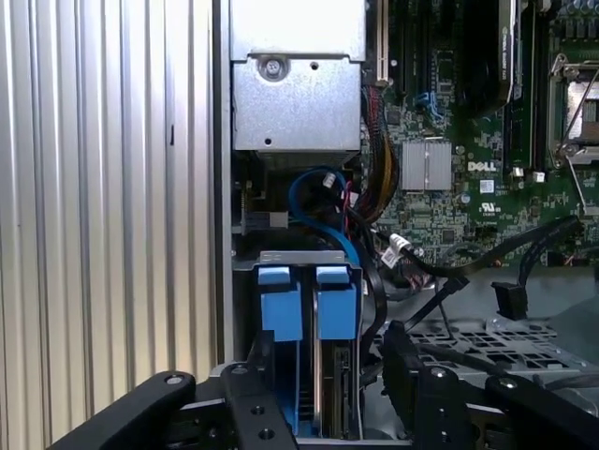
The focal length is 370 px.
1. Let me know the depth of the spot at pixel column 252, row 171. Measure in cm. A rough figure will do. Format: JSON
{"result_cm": 21}
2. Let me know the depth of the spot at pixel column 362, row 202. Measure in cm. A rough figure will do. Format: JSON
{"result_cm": 27}
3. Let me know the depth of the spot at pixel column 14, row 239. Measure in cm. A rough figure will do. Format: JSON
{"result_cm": 33}
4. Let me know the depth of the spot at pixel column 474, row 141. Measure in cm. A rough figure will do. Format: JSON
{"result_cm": 33}
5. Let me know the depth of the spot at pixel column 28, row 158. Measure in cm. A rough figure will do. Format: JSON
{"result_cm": 33}
